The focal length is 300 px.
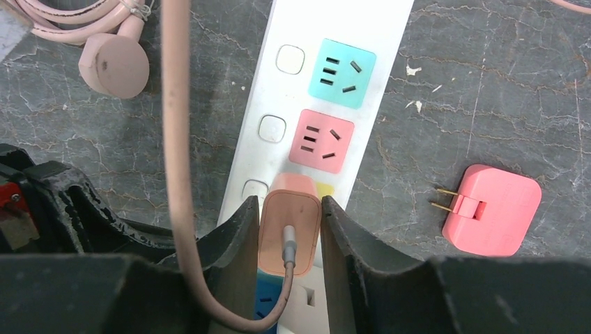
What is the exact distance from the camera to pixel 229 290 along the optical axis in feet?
0.252

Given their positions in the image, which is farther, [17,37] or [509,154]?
[509,154]

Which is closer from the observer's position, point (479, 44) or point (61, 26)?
point (61, 26)

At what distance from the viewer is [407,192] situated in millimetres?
228

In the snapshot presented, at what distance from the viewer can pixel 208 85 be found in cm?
20.5

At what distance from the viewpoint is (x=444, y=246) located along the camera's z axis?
0.784 ft

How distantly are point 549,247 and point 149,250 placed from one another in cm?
29.6

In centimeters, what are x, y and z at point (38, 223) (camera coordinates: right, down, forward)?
(-7.8, 1.7, 9.1)

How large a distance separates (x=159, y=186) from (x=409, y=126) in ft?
0.609

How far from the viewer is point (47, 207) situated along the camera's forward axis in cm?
9.0

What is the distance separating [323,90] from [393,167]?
0.085 m

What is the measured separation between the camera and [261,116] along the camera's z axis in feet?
0.594

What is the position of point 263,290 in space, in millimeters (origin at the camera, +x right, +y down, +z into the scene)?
(-19, 76, 187)

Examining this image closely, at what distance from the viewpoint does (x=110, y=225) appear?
10.7cm

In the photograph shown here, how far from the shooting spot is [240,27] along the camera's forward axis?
199 millimetres

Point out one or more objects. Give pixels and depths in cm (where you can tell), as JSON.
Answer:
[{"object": "pink cable", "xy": [174, 104]}, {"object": "salmon-pink plug", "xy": [288, 223], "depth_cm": 14.1}, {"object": "white strip", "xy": [306, 17], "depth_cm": 17.1}, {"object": "loose pink adapter", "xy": [495, 209], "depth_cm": 21.7}]

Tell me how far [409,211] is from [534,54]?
0.142 meters
